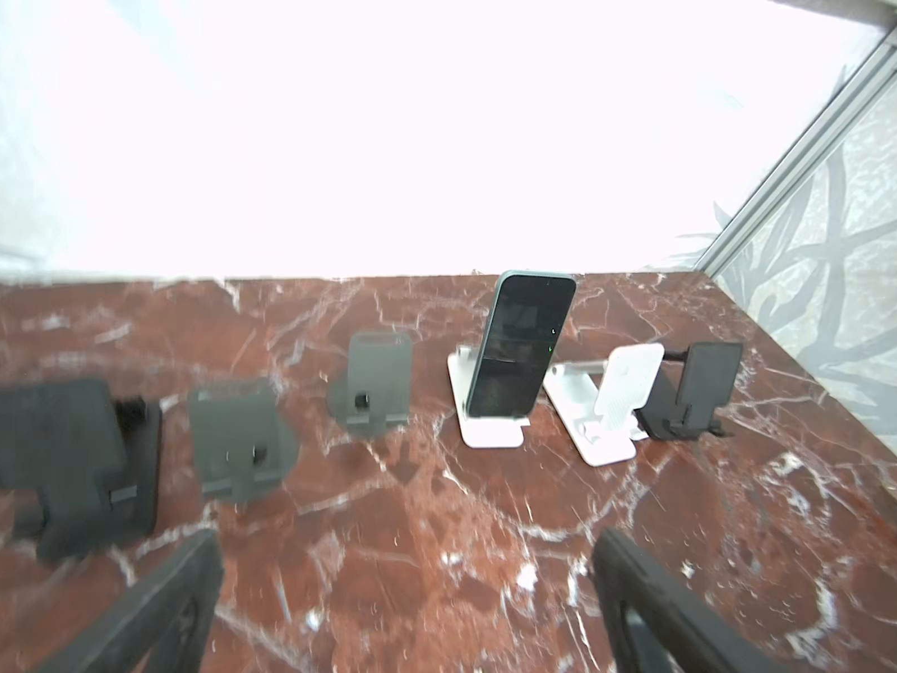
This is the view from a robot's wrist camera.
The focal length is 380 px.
Q1. Robot, is the black phone stand at (68, 442) under 120 mm from your finger tips?
a: Yes
b: No
A1. b: No

